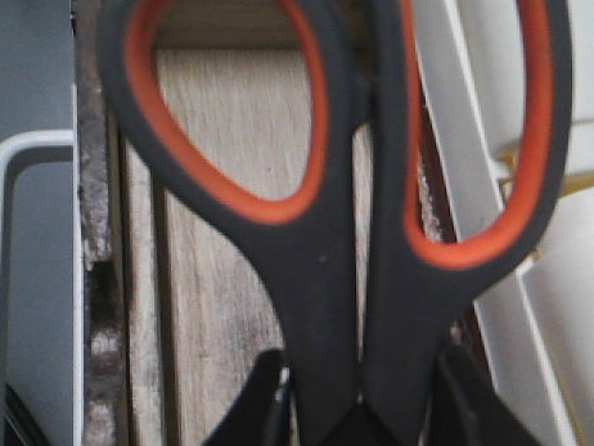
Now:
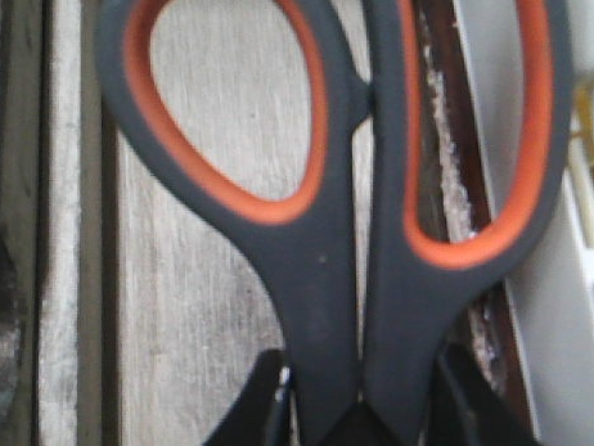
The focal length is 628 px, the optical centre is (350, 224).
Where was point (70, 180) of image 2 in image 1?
[144, 223]
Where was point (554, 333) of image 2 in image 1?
[498, 313]
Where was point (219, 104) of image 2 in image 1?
[242, 161]
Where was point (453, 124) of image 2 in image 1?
[427, 176]
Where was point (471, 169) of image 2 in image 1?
[440, 207]
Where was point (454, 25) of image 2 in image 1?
[425, 107]
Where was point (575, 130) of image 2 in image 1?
[505, 181]
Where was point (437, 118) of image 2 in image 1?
[416, 172]
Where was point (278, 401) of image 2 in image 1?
on the gripper
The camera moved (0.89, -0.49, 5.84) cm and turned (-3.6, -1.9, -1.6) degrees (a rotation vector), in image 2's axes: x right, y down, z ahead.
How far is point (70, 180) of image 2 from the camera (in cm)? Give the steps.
Match in image 1: (144, 223)
Lens distortion: small
Without the rotation = (144, 223) rotated by (3.6, 1.9, 1.6) degrees = (167, 178)
Shift in x = 167 - 70 = 97 px
Pixels from centre = 167 - 350 = -183 px
Depth = (focal length · move right - pixels from centre · move ahead) / shift = (628 · 0.89 - (-183) · 5.84) / 97 = (558.92 - (-1068.72)) / 97 = 1627.64 / 97 = 16.8 cm
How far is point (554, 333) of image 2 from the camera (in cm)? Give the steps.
Match in image 1: (498, 313)
Lens distortion: small
Without the rotation = (498, 313) rotated by (3.6, 1.9, 1.6) degrees = (517, 278)
Shift in y = 278 - 333 = -55 px
Pixels from centre = 278 - 224 = 54 px
Depth = (focal length · move down - pixels from centre · move ahead) / shift = (628 · (-0.49) - 54 · 5.84) / (-55) = (-307.72 - 315.36) / (-55) = -623.08 / (-55) = 11.3 cm
